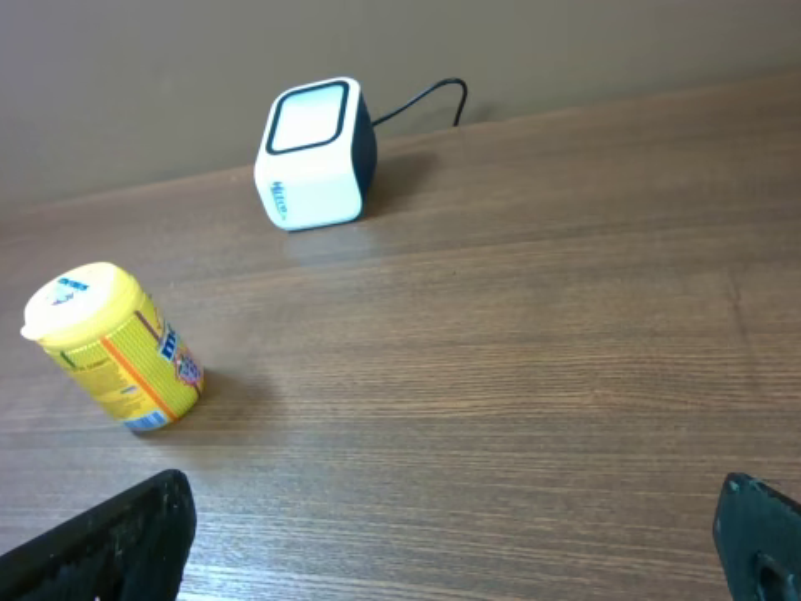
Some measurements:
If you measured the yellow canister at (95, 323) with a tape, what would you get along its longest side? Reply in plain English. From one end to the other, the yellow canister at (95, 323) is roughly 10.1 centimeters.
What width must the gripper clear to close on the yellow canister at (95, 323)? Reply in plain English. The real width of the yellow canister at (95, 323) is roughly 6.0 centimeters.
